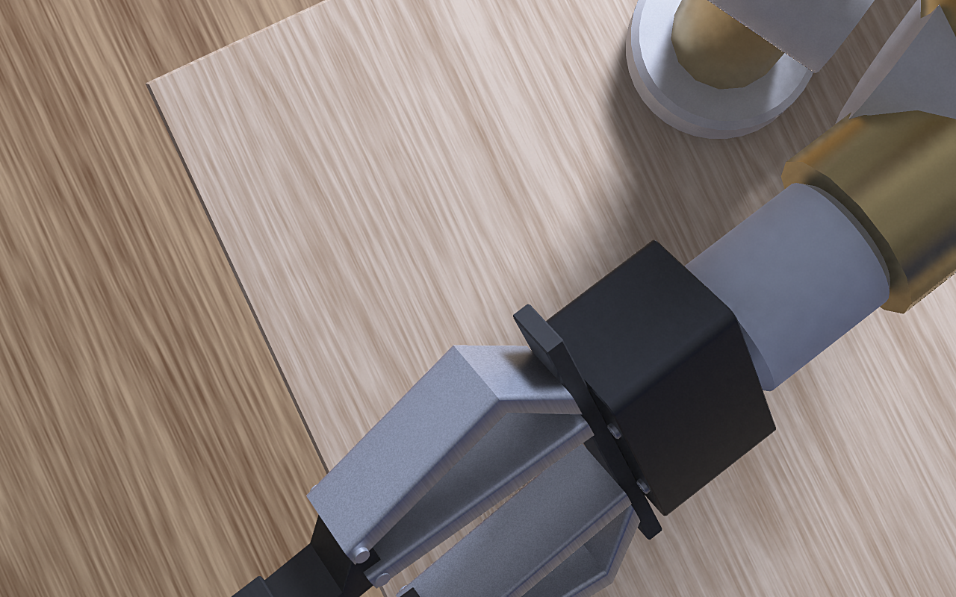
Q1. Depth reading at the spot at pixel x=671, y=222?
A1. As far as I can tell, the spot at pixel x=671, y=222 is 82.7 cm from the camera.

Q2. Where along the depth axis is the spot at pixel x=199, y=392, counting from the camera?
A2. Seen from the camera, the spot at pixel x=199, y=392 lies at a depth of 176.1 cm.

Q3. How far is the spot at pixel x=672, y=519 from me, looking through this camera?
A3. The camera's distance to the spot at pixel x=672, y=519 comes out to 81.6 cm.

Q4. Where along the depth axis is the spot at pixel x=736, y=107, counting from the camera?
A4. The distance from the camera to the spot at pixel x=736, y=107 is 79.7 cm.

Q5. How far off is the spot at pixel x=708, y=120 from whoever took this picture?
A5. The depth of the spot at pixel x=708, y=120 is 79.7 cm.

